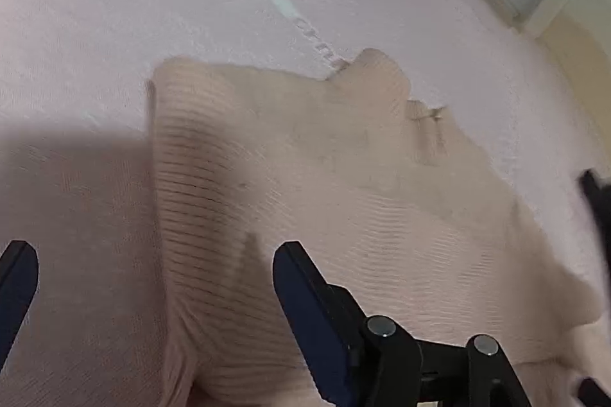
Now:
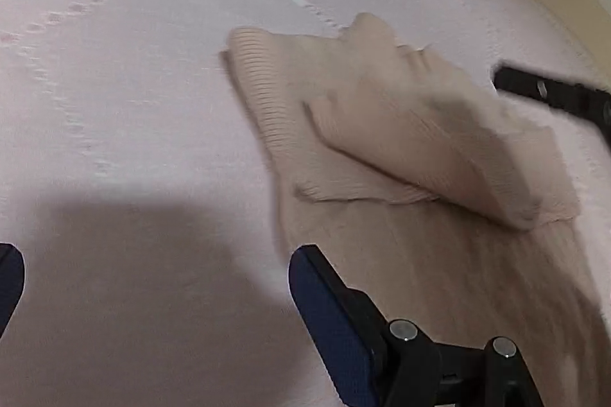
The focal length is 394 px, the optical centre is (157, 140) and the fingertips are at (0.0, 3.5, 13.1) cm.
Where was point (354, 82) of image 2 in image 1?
[332, 162]
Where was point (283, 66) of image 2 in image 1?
[229, 126]
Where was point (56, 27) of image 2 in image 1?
out of view
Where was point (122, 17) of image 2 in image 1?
[14, 0]
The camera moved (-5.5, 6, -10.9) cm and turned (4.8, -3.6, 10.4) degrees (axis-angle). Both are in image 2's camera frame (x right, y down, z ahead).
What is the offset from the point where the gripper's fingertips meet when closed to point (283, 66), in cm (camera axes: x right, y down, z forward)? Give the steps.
Match in image 1: (229, 126)
Lens distortion: small
With the camera's turn undone = (229, 126) rotated by (-4.8, 3.6, -10.4) degrees = (254, 144)
Shift in y = 144 - 66 = 78 px
Pixels from centre = 144 - 140 = 4 px
Depth = (focal length × move down - pixels from centre × move ahead) / shift = (394 × 6 - 4 × (-10.9)) / 78 = (2364 - (-43.6)) / 78 = 2407.6 / 78 = 30.9 cm
Right of the camera ≈ 10.4 cm
Down from the camera ≈ -6.1 cm
From the fingertips = (right, down, depth) - fingertips = (10.4, -6.1, 30.9) - (0.0, 3.5, 13.1) = (10.4, -9.6, 17.8) cm
Would closing now pinch that exact spot? no
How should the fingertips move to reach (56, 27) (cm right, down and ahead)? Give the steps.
Match in image 1: out of view, so can't triangulate
Estimated depth ≈ 32.0 cm
Right of the camera ≈ -8.6 cm
Down from the camera ≈ -9.7 cm
From the fingertips = (right, down, depth) - fingertips = (-8.6, -9.7, 32.0) - (0.0, 3.5, 13.1) = (-8.6, -13.2, 18.9) cm
Would closing now pinch that exact spot? no
